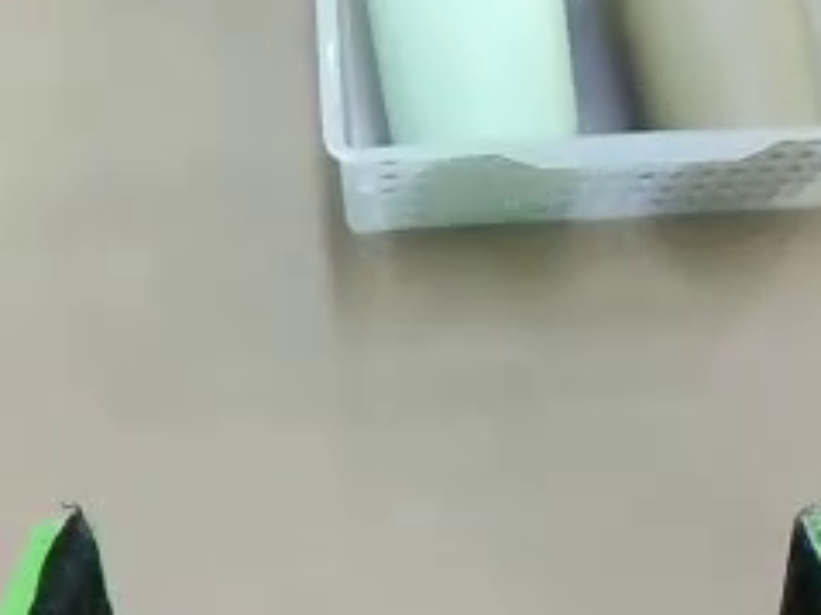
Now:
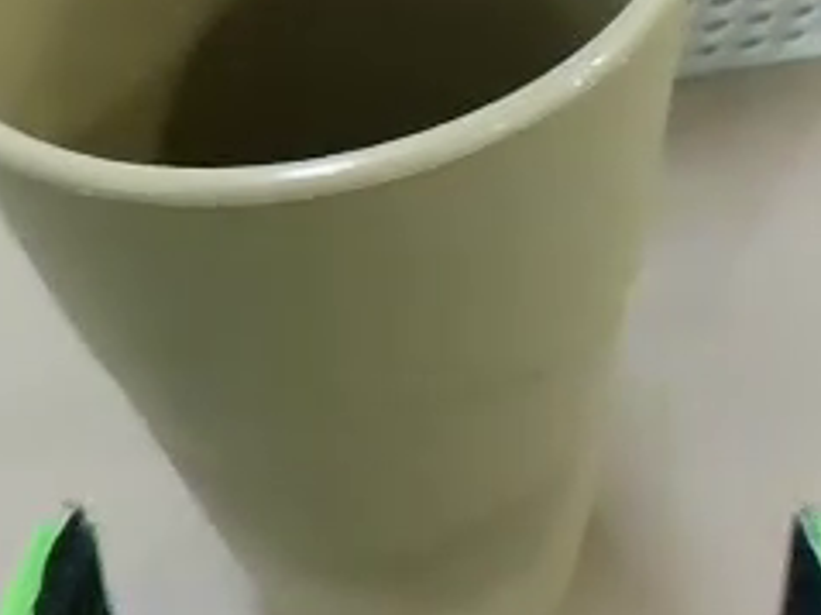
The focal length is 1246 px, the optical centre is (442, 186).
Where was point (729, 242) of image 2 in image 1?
[716, 330]
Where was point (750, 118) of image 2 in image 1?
[736, 248]
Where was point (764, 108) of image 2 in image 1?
[745, 242]
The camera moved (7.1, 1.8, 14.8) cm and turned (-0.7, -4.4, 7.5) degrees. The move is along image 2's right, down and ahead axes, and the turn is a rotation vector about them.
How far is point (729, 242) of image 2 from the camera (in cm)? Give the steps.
In image 1: (716, 330)
Lens distortion: small
Without the rotation = (716, 330) rotated by (0.7, 4.4, -7.5) degrees = (834, 273)
Disparity in x = 834 - 729 = 105 px
Pixels from centre = 834 - 442 = 392 px
Depth = (focal length · move right - pixels from centre · move ahead) / disparity = (1246 · 7.1 - 392 · 14.8) / 105 = (8846.6 - 5801.6) / 105 = 3045 / 105 = 29.0 cm
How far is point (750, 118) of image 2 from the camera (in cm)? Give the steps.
In image 1: (736, 248)
Lens distortion: small
Without the rotation = (736, 248) rotated by (0.7, 4.4, -7.5) degrees = (843, 188)
Disparity in x = 843 - 750 = 93 px
Pixels from centre = 843 - 442 = 401 px
Depth = (focal length · move right - pixels from centre · move ahead) / disparity = (1246 · 7.1 - 401 · 14.8) / 93 = (8846.6 - 5934.8) / 93 = 2911.8 / 93 = 31.3 cm
